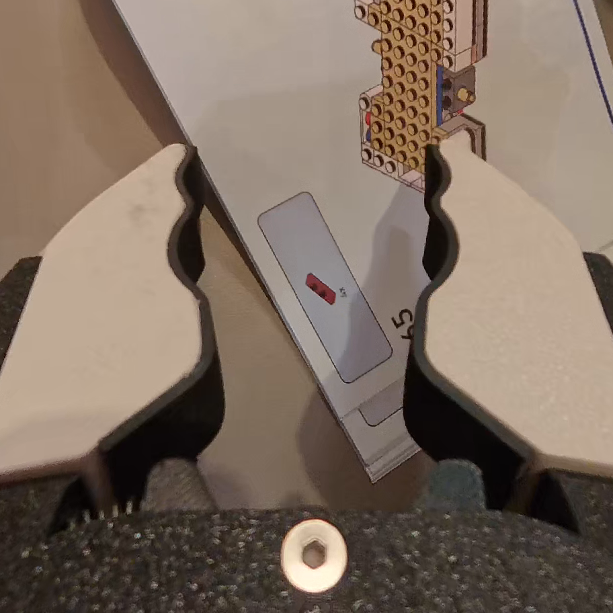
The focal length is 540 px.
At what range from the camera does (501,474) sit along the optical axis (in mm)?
71

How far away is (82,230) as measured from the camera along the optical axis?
0.315ft

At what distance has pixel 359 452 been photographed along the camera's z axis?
0.163 meters

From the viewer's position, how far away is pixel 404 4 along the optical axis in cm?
14.0

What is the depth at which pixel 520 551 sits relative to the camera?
0.056m

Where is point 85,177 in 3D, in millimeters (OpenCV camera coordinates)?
(-64, -39, 153)

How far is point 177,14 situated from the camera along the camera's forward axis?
12.8 cm

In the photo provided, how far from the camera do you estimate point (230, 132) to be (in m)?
0.141

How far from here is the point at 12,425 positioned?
7.0cm

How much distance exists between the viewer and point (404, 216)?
0.158 meters
